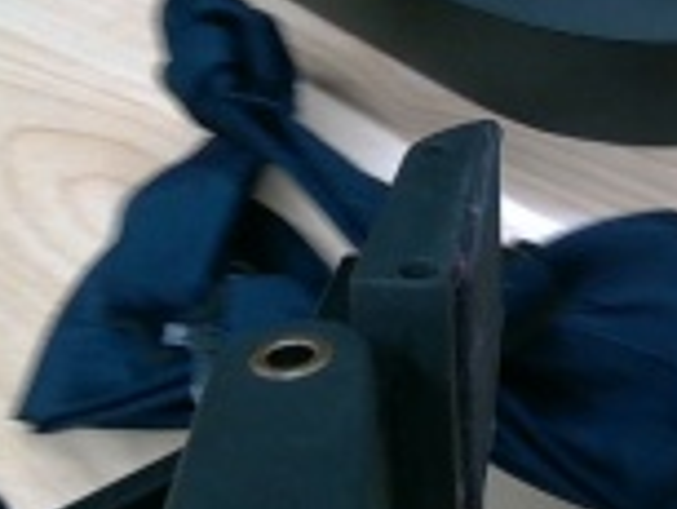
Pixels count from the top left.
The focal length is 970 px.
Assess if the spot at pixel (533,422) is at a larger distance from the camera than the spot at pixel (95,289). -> no
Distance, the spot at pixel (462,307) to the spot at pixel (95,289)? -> ~0.108 m
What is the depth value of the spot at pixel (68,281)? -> ~0.195 m
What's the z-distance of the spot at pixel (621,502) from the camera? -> ~0.136 m
